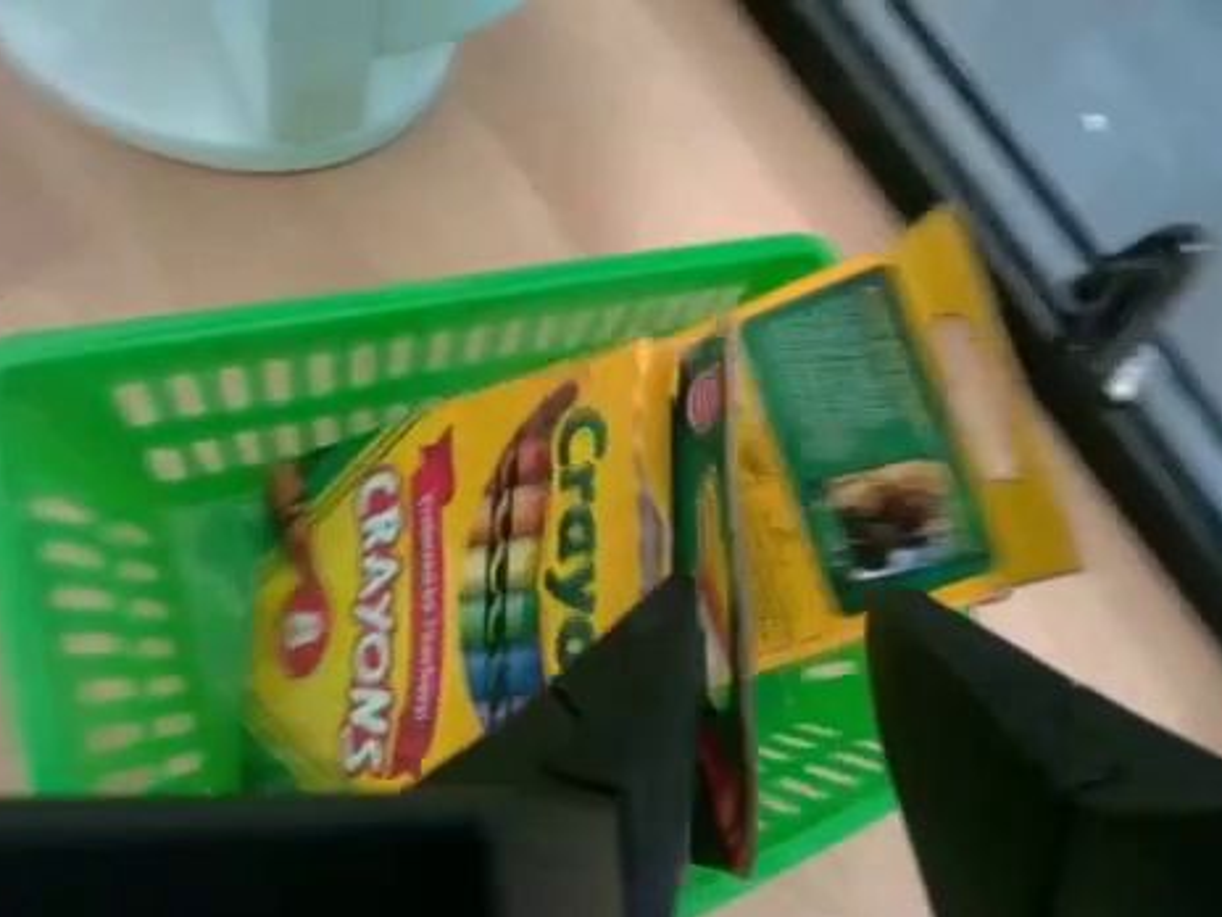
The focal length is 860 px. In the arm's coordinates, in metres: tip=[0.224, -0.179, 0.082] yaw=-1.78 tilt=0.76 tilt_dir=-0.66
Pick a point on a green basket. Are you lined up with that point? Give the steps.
Green basket: pixel (127, 420)
Where the gripper would land if it went straight down: (759, 626)
Offset right in the image ~ -0.090 m
Offset up in the image ~ 0.033 m
Image right, in the arm's axes = (cos(yaw), sin(yaw)) = (cos(-1.78), sin(-1.78)) = (-0.208, -0.978)
Image up, in the arm's axes = (-sin(yaw), cos(yaw)) = (0.978, -0.208)
Move = offset right * image right + offset up * image up = -0.090 * (-0.208, -0.978) + 0.033 * (0.978, -0.208) = (0.051, 0.081) m
New position = tip + move = (0.224, -0.179) + (0.051, 0.081) = (0.275, -0.098) m
Distance to move = sqrt(0.051**2 + 0.081**2) = 0.096 m
Lined up (within 0.02 m)? 0.096 >= 0.02, so no
